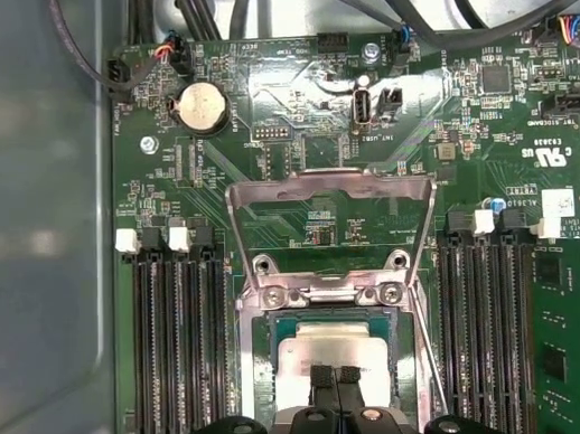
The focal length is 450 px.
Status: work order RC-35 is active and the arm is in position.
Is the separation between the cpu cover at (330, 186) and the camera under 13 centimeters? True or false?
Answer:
False.
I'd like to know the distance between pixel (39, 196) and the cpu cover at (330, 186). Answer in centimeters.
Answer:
The vector from pixel (39, 196) to the cpu cover at (330, 186) has a length of 10.2 centimeters.
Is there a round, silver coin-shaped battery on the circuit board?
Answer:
Yes, a round, silver coin-shaped battery is on the circuit board.
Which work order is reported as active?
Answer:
Work order RC-35.
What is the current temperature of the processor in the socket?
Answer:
The temperature of the processor cannot be determined from the photo.
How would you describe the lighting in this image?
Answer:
Bright, with some glare.
